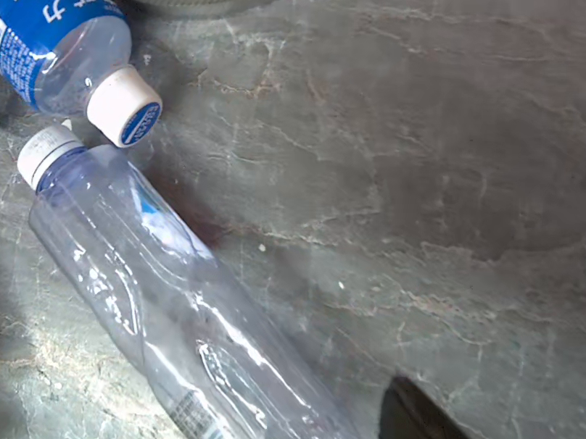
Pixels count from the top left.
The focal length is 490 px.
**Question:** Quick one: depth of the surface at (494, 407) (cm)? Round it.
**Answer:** About 24 cm from the camera.

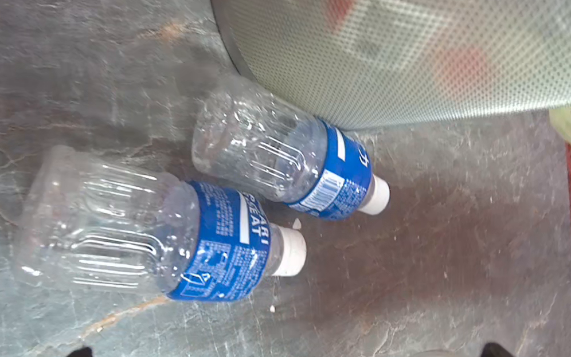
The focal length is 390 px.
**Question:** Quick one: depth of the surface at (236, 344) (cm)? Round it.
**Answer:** About 29 cm from the camera.

